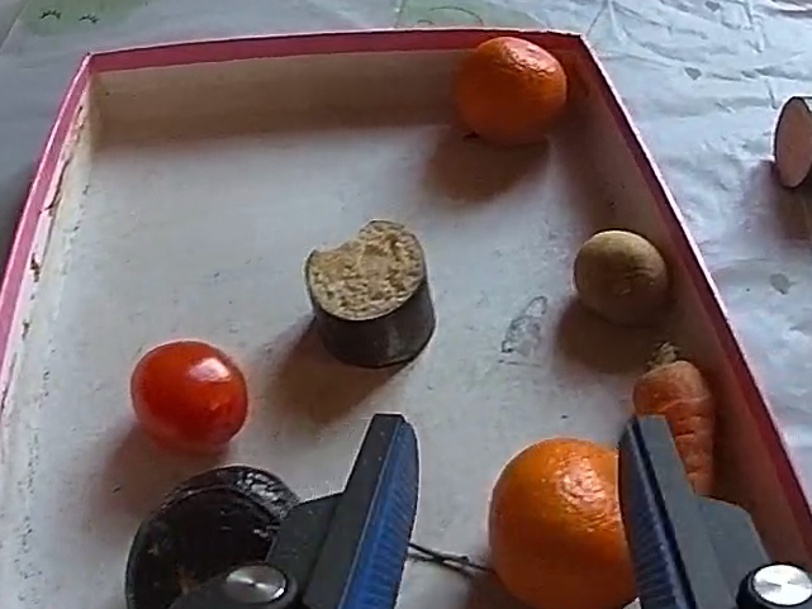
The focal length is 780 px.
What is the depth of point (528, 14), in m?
0.346
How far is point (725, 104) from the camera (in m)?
0.316
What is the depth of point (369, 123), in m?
0.278
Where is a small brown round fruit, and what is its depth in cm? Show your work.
Position in the image: (623, 276)
Endpoints: (573, 278), (670, 278)
Size in the image = 670 - 573 = 97 px
True size ≈ 2.8 cm
Depth = focal length · true size / size in the image = 780 · 2.8 / 97 = 22.5 cm
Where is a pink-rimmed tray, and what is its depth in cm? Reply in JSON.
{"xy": [19, 260], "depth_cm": 18.2}
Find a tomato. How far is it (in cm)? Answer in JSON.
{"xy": [189, 395], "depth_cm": 16.9}
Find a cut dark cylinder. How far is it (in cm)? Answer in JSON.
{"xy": [369, 294], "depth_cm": 19.6}
